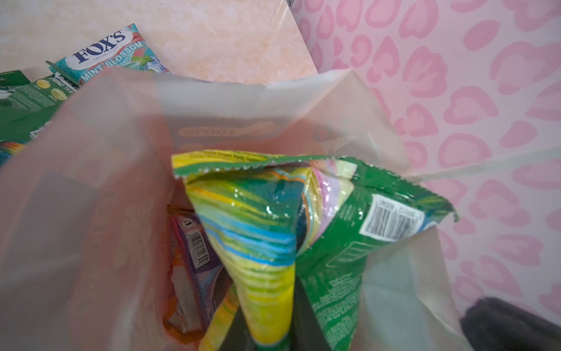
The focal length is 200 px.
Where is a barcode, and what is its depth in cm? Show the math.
Position in the image: (195, 242)
Edge pixels: (192, 231), (203, 264)
Apparent span = sqrt((203 - 192)**2 + (264 - 231)**2) = 35 px
Physical span ~ 3.5 cm
Distance from the camera = focal length * physical span / apparent span = 200 * 3.5 / 35 = 20.0 cm
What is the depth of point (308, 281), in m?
0.09
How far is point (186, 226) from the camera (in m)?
0.21
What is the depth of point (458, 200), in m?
0.38
